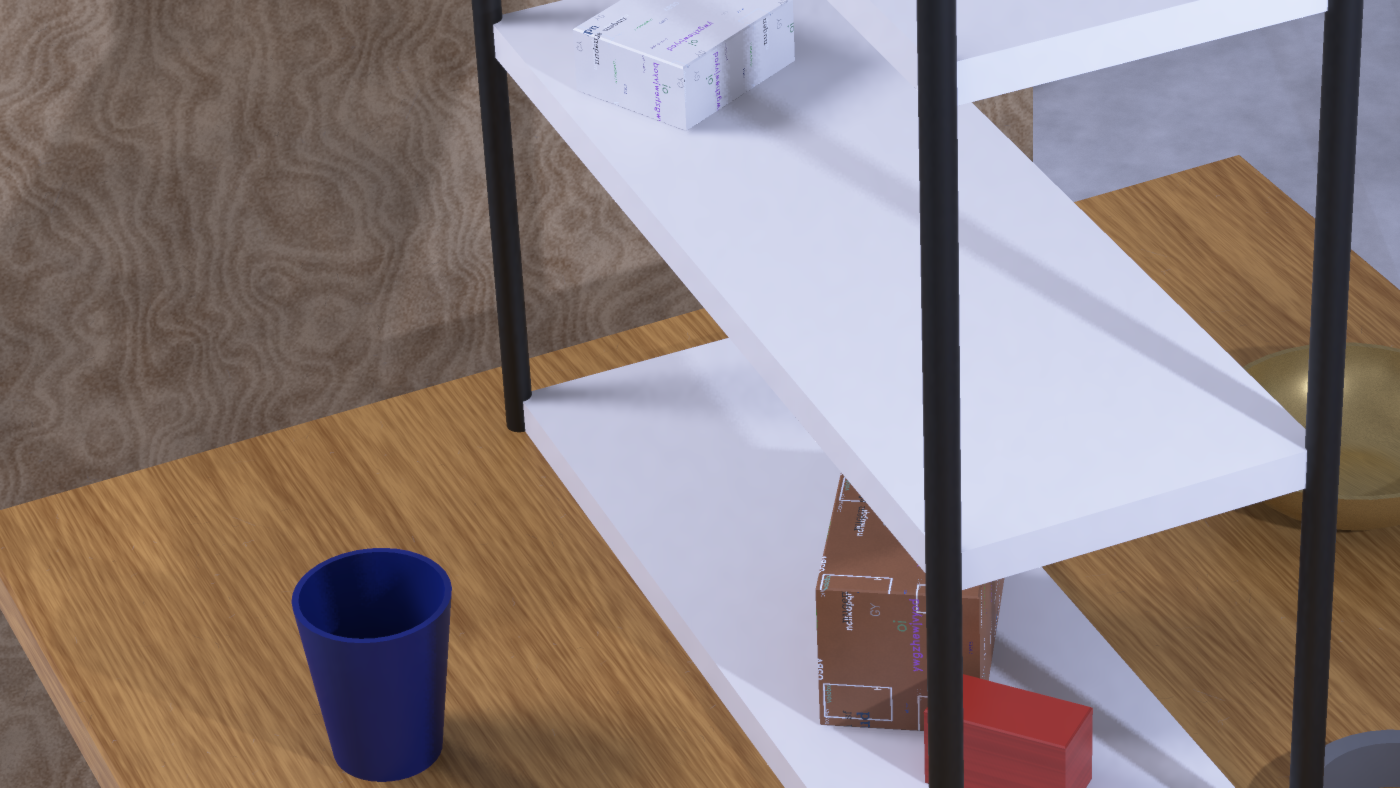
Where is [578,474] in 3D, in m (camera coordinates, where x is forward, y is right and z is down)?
(1.968, -0.058, 0.038)

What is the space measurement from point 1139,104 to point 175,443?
1.427 m

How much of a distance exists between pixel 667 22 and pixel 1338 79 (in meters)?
0.419

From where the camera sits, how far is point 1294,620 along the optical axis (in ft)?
6.160

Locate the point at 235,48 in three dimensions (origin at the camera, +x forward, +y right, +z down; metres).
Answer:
(2.217, -0.248, -0.185)

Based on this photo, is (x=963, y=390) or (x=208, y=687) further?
(x=208, y=687)

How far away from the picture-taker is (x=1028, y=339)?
1666mm

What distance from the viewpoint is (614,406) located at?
6.613ft

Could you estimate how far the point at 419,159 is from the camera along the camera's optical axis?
7.556 ft

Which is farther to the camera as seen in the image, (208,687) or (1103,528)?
(208,687)

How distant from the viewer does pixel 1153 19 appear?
57.36 inches

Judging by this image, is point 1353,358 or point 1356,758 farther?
point 1353,358

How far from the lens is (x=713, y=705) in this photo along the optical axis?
72.59 inches

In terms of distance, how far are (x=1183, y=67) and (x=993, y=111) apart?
46.28 inches

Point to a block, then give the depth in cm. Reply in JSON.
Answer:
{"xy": [1021, 738], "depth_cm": 172.5}

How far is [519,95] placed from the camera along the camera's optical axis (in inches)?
90.97

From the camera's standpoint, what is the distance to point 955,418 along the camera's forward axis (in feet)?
4.934

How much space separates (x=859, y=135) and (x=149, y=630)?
0.404 meters
